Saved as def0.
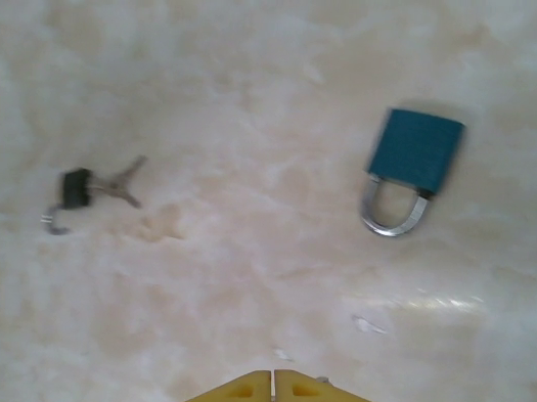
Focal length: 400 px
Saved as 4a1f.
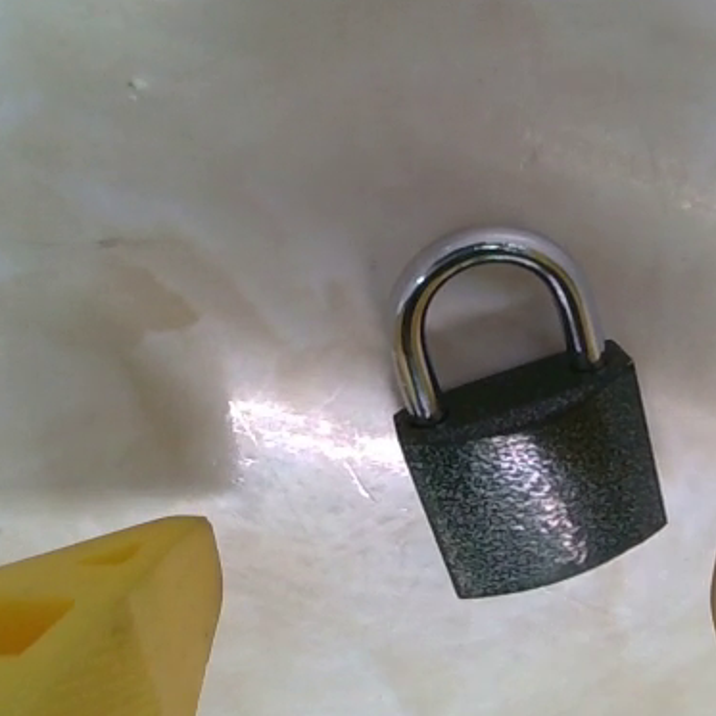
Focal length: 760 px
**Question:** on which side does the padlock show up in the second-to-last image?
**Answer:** Right

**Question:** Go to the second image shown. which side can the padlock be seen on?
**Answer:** Right

